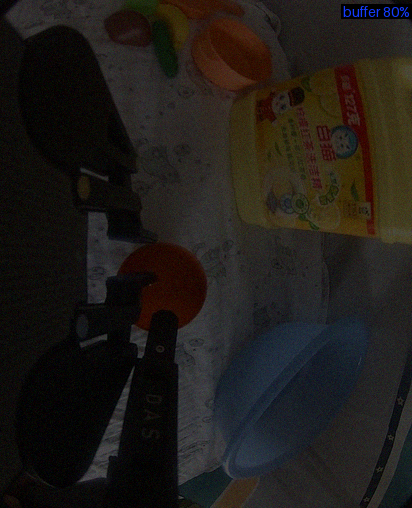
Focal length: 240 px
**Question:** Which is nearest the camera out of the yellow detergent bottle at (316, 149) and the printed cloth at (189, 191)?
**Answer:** The yellow detergent bottle.

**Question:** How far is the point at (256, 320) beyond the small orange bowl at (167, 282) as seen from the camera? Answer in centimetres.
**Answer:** 13.2 cm.

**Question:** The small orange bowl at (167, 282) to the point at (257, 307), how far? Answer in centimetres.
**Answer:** 16.4 cm.

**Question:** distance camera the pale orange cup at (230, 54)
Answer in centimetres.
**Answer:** 19.8 cm.

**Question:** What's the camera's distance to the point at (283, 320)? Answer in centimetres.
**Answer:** 31.7 cm.

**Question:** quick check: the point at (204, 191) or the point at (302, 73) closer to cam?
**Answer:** The point at (204, 191).

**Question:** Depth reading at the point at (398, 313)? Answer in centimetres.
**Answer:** 25.3 cm.

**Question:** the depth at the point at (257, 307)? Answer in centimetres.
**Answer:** 28.7 cm.

